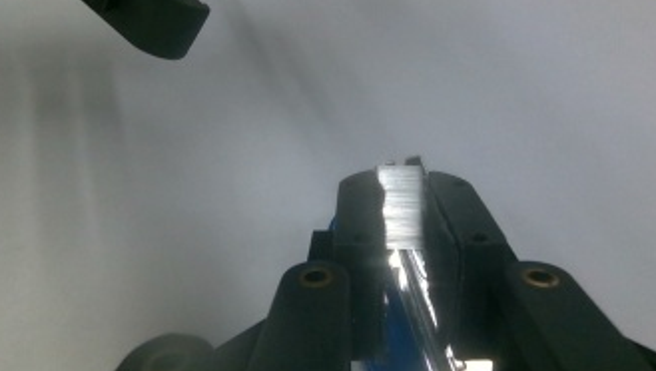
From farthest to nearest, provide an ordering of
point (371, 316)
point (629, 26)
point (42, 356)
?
point (629, 26) > point (42, 356) > point (371, 316)

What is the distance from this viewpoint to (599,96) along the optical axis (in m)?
0.207

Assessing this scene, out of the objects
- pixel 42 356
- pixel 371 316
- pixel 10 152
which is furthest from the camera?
pixel 10 152

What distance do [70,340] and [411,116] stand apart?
166mm

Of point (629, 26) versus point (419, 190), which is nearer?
point (419, 190)

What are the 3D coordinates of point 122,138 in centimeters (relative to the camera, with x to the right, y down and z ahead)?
(-9.7, -2.2, 21.3)

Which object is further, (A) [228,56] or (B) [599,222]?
(A) [228,56]

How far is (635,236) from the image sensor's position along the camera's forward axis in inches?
6.51

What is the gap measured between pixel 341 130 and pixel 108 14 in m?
0.115

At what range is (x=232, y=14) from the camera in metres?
0.262

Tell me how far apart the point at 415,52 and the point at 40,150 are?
0.191 meters

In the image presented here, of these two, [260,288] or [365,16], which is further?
[365,16]

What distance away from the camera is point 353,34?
245mm

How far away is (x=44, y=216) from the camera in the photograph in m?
0.191

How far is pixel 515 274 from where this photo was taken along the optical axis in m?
0.065

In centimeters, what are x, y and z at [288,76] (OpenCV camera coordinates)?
(-2.0, -5.7, 22.9)

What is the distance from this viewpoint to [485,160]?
19.1cm

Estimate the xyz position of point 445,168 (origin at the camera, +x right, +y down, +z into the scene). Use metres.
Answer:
(0.053, -0.008, 0.190)

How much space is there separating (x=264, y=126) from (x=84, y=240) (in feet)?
0.292

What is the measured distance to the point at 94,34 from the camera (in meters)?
0.259

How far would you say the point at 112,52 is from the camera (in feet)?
0.816

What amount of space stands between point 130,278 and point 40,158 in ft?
0.269

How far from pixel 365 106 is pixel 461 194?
0.131m
